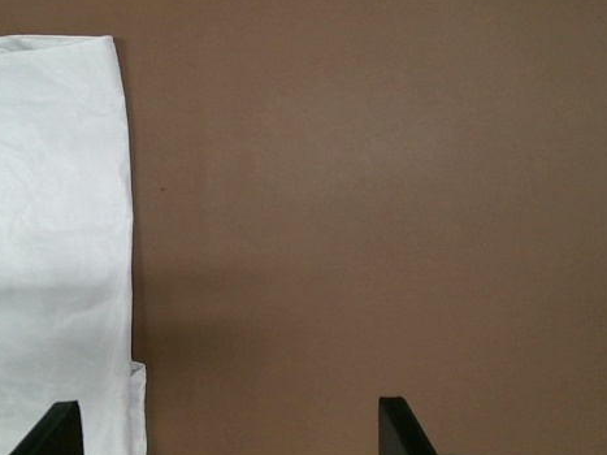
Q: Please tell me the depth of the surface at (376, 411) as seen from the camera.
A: 64.9 centimeters
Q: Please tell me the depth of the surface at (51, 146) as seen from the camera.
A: 60.5 centimeters
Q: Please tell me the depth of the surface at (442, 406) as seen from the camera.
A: 65.2 centimeters
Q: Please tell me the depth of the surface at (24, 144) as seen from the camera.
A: 60.2 centimeters
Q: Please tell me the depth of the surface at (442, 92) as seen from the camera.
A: 62.9 centimeters
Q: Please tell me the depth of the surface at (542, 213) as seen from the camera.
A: 64.3 centimeters
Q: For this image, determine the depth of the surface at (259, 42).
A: 61.6 centimeters
